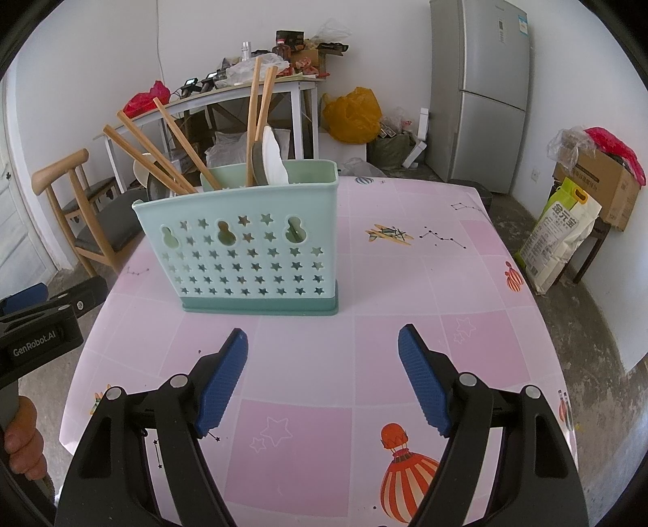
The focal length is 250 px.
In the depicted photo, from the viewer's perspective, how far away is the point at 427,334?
234 mm

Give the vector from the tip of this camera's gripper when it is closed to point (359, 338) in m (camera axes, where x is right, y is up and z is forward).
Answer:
(0.036, -0.032, 0.108)

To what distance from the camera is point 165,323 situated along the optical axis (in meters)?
0.249

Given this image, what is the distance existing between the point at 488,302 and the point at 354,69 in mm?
2079

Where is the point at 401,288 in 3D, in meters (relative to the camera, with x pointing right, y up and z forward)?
(0.095, -0.023, 0.283)

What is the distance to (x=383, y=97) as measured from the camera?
1659mm

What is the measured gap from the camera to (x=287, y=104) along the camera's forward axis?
155.3cm

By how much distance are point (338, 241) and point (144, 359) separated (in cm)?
29.7

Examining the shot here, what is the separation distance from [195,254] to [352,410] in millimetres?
195

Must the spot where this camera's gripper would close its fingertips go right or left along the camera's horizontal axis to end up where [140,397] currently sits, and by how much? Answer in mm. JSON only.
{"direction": "left", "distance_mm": 65}

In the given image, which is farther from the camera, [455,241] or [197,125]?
[197,125]

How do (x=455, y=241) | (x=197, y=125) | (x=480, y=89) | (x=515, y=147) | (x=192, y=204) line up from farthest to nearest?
(x=197, y=125)
(x=515, y=147)
(x=480, y=89)
(x=455, y=241)
(x=192, y=204)

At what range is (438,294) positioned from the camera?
273mm

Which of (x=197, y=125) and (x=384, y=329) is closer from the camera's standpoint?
(x=384, y=329)

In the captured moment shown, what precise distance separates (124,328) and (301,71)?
1737mm

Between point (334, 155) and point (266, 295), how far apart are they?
162.2 cm

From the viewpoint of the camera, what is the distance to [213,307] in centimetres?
25.9

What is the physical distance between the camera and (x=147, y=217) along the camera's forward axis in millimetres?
179

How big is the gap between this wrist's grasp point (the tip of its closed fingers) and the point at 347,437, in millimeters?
106

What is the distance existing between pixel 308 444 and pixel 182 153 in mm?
1593

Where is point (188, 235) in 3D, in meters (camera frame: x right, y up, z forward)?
(-0.115, 0.029, 0.195)

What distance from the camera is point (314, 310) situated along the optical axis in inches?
10.16

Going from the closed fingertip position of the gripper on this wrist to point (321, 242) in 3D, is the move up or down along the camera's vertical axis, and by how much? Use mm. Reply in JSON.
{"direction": "up", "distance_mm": 57}

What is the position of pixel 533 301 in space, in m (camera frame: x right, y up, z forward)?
(0.293, -0.046, 0.247)

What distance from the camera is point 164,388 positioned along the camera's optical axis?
2.50 inches

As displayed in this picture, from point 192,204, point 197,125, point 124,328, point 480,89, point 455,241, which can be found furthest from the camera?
point 197,125

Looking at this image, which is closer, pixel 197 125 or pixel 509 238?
pixel 509 238
